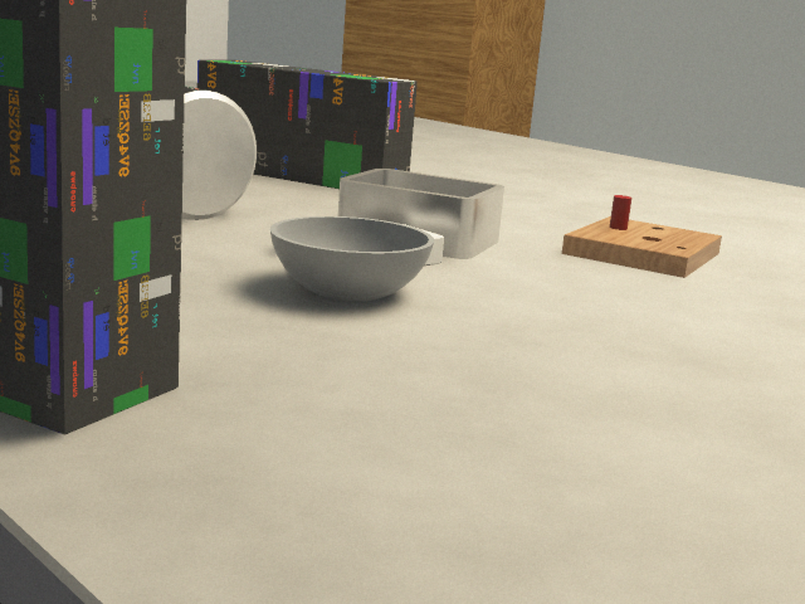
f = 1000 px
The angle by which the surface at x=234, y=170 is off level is 90°.
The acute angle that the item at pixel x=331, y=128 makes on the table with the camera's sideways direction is 27°.
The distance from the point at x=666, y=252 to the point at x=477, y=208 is 12.2 centimetres.
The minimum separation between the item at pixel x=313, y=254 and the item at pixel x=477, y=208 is 6.9 centimetres.
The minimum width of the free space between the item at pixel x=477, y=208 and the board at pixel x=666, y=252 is 4.5 centimetres.
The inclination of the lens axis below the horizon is 16°.
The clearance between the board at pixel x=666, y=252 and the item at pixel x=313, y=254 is 14.7 centimetres.
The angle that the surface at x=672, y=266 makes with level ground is 90°.
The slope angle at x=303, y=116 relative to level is 90°.
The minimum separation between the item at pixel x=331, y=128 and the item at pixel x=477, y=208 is 10.0 centimetres.
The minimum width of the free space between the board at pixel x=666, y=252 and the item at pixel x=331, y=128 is 18.6 centimetres.
